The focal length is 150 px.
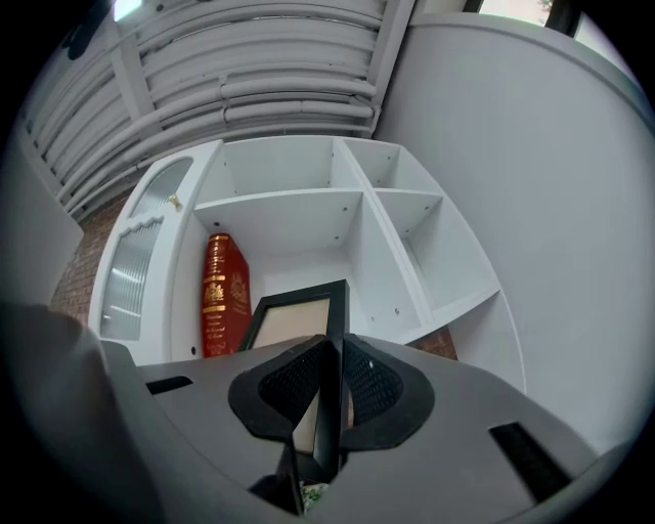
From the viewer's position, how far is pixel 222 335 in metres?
0.22

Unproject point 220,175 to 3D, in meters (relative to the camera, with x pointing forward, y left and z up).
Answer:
(0.381, 0.353, 0.271)

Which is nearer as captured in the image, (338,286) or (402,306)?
(338,286)

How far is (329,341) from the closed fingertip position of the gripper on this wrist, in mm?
13

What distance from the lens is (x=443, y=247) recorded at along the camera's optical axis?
437 millimetres

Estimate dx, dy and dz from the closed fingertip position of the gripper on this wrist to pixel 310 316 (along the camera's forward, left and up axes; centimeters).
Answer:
(3.1, 1.4, 0.2)

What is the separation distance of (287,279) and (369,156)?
570 mm

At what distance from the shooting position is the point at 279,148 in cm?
44.9

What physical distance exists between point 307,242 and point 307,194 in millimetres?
179

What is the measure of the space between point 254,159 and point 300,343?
60.6cm

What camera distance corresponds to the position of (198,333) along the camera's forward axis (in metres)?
0.22

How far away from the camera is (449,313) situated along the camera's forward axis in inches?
9.16

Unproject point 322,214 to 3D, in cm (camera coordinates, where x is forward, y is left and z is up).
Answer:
(38.1, 2.7, 12.1)

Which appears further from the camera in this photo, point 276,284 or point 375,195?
point 276,284

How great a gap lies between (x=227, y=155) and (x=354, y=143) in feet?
1.49

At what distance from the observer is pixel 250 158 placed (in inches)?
17.39

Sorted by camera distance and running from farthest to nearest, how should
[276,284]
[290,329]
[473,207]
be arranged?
[473,207], [276,284], [290,329]

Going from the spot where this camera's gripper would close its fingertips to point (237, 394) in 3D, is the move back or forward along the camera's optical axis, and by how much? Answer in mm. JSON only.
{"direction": "back", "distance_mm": 66}

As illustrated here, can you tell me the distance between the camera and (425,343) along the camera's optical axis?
48.9cm

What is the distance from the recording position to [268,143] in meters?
0.42

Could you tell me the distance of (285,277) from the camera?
0.47 metres

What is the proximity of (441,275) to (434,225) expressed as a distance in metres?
0.17

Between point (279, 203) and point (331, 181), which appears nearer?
point (279, 203)

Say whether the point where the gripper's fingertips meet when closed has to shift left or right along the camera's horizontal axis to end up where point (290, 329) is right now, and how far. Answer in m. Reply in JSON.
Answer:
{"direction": "left", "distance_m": 0.034}

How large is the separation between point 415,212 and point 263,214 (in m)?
0.45

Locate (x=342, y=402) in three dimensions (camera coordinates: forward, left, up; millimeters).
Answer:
(86, -6, -99)

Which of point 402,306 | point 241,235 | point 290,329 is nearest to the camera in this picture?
point 290,329
